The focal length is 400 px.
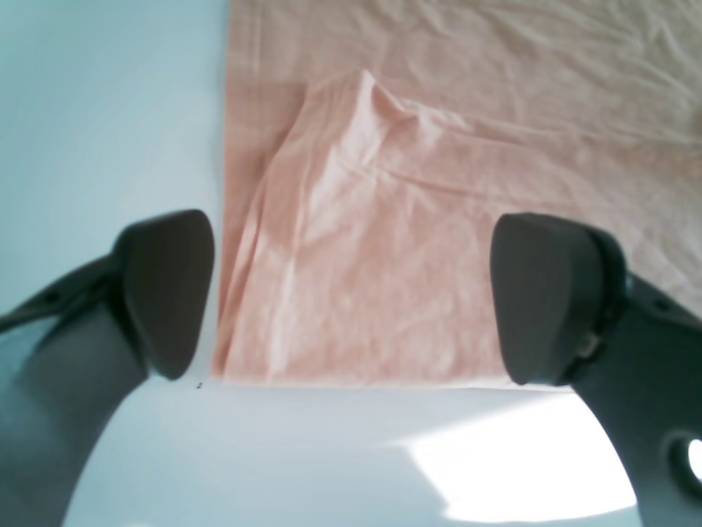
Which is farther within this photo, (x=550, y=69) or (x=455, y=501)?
(x=550, y=69)

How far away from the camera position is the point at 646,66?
263mm

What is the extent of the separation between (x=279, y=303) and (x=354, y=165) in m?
0.088

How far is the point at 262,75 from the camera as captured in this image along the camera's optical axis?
252 millimetres

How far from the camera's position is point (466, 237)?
22.0cm

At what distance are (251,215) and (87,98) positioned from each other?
0.434ft

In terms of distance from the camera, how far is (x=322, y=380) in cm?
19.5

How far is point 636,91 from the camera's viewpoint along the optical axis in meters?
0.257

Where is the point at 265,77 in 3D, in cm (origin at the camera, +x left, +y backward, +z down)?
(5.3, -25.1, -11.7)

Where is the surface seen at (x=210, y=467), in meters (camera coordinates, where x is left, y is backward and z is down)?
(0.065, -0.185, 0.095)

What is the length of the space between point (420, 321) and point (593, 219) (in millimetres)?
120

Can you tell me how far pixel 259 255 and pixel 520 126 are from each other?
17.8cm

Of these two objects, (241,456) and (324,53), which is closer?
(241,456)

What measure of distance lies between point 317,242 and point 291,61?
12.7 cm

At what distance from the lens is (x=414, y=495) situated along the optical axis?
0.597ft

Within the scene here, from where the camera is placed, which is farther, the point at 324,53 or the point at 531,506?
the point at 324,53

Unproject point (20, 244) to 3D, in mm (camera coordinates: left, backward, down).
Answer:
(177, -214, -10)

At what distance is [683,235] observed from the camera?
8.93 inches

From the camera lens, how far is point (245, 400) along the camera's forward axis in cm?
19.5

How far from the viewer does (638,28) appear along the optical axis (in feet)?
0.895

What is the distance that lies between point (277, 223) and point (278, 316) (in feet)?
0.161
